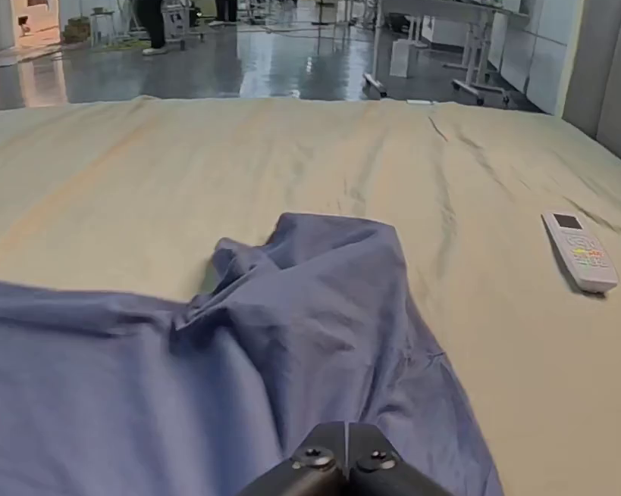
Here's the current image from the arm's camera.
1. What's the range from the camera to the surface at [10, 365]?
It's 0.26 m away.
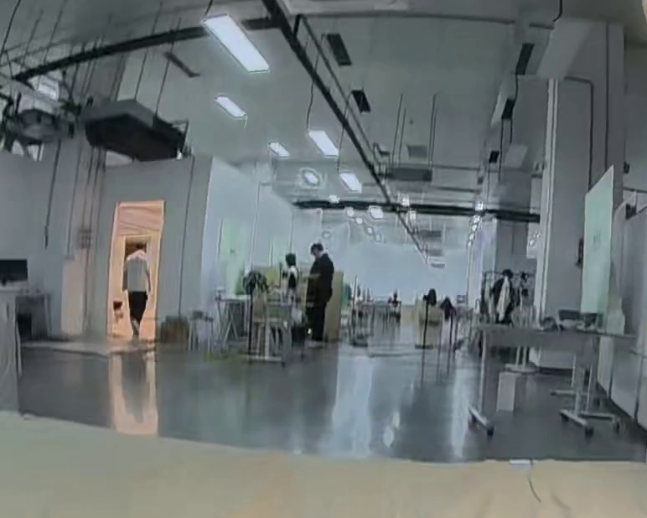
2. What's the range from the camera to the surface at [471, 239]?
It's 7.09 m away.
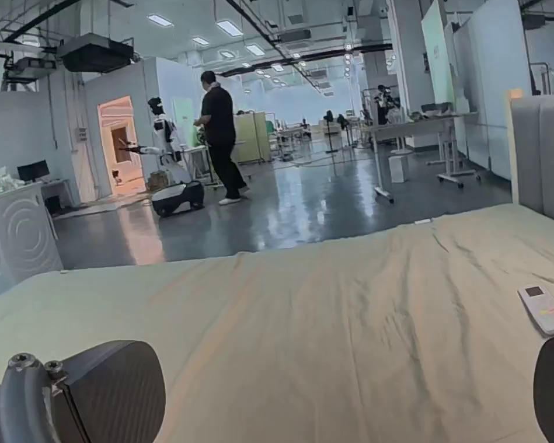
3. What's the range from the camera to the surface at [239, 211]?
It's 3.97 m away.
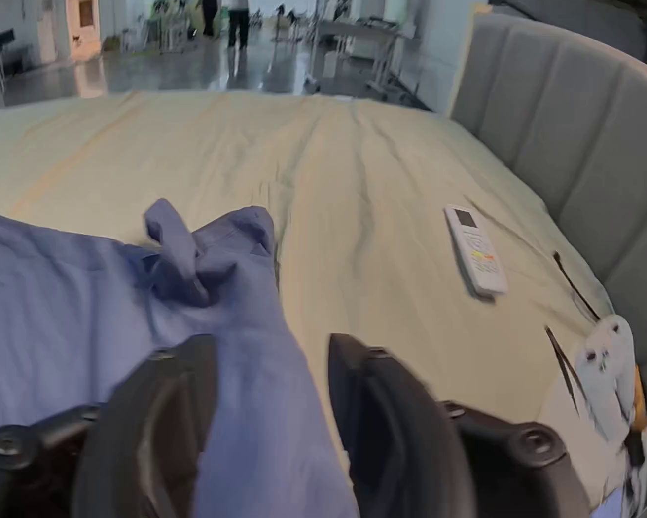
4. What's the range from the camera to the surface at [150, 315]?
It's 0.18 m away.
